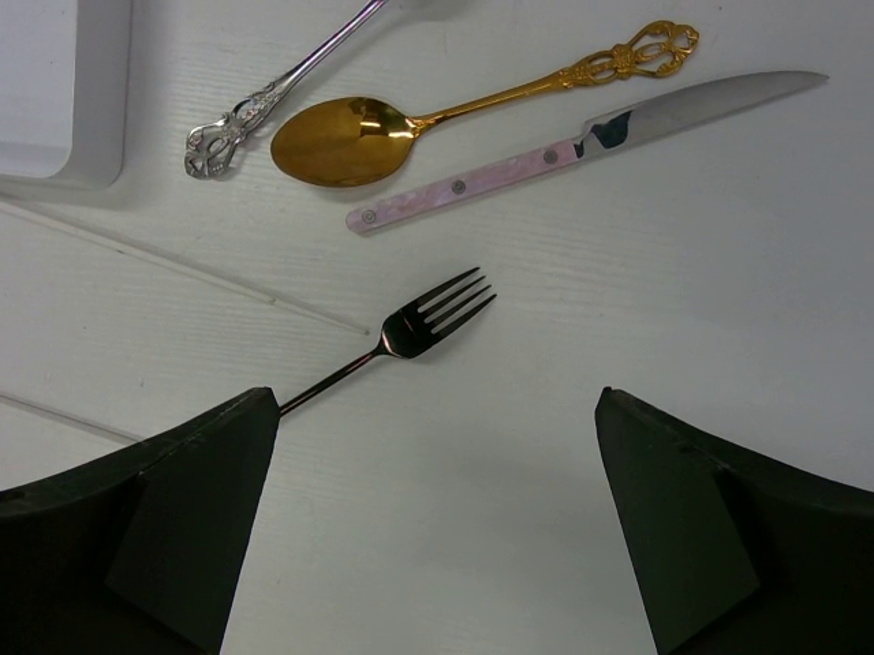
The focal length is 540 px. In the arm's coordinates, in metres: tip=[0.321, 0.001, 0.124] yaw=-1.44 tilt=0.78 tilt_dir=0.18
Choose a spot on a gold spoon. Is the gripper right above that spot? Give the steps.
Gold spoon: pixel (347, 142)
Going straight down, the gripper lands at: (449, 348)
Error right in the image ~ -0.045 m
Error up in the image ~ 0.097 m
Image right, in the arm's axes = (cos(yaw), sin(yaw)) = (cos(-1.44), sin(-1.44)) = (0.130, -0.991)
Image up, in the arm's axes = (-sin(yaw), cos(yaw)) = (0.991, 0.130)
Move = error right * image right + error up * image up = -0.045 * (0.130, -0.991) + 0.097 * (0.991, 0.130) = (0.090, 0.057) m
New position = tip + move = (0.321, 0.001) + (0.090, 0.057) = (0.411, 0.058) m
Distance to move = sqrt(0.090**2 + 0.057**2) = 0.107 m
Lined up (within 0.02 m)? 0.107 >= 0.02, so no
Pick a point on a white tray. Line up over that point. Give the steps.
White tray: pixel (37, 41)
Going straight down, the gripper lands at: (449, 348)
Error right in the image ~ -0.207 m
Error up in the image ~ 0.158 m
Image right, in the arm's axes = (cos(yaw), sin(yaw)) = (cos(-1.44), sin(-1.44)) = (0.130, -0.991)
Image up, in the arm's axes = (-sin(yaw), cos(yaw)) = (0.991, 0.130)
Move = error right * image right + error up * image up = -0.207 * (0.130, -0.991) + 0.158 * (0.991, 0.130) = (0.130, 0.226) m
New position = tip + move = (0.321, 0.001) + (0.130, 0.226) = (0.451, 0.227) m
Distance to move = sqrt(0.130**2 + 0.226**2) = 0.261 m
Lined up already (within 0.02 m)? 0.261 >= 0.02, so no
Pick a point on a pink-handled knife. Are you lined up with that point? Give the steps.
Pink-handled knife: pixel (687, 108)
Going straight down, the gripper lands at: (449, 348)
Error right in the image ~ 0.115 m
Error up in the image ~ 0.115 m
Image right, in the arm's axes = (cos(yaw), sin(yaw)) = (cos(-1.44), sin(-1.44)) = (0.130, -0.991)
Image up, in the arm's axes = (-sin(yaw), cos(yaw)) = (0.991, 0.130)
Move = error right * image right + error up * image up = 0.115 * (0.130, -0.991) + 0.115 * (0.991, 0.130) = (0.129, -0.099) m
New position = tip + move = (0.321, 0.001) + (0.129, -0.099) = (0.450, -0.098) m
Distance to move = sqrt(0.129**2 + (-0.099)**2) = 0.163 m
Lined up (within 0.02 m)? 0.163 >= 0.02, so no
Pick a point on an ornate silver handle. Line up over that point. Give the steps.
Ornate silver handle: pixel (210, 143)
Going straight down, the gripper lands at: (449, 348)
Error right in the image ~ -0.120 m
Error up in the image ~ 0.105 m
Image right, in the arm's axes = (cos(yaw), sin(yaw)) = (cos(-1.44), sin(-1.44)) = (0.130, -0.991)
Image up, in the arm's axes = (-sin(yaw), cos(yaw)) = (0.991, 0.130)
Move = error right * image right + error up * image up = -0.120 * (0.130, -0.991) + 0.105 * (0.991, 0.130) = (0.088, 0.133) m
New position = tip + move = (0.321, 0.001) + (0.088, 0.133) = (0.409, 0.134) m
Distance to move = sqrt(0.088**2 + 0.133**2) = 0.159 m
Lined up already (within 0.02 m)? 0.159 >= 0.02, so no
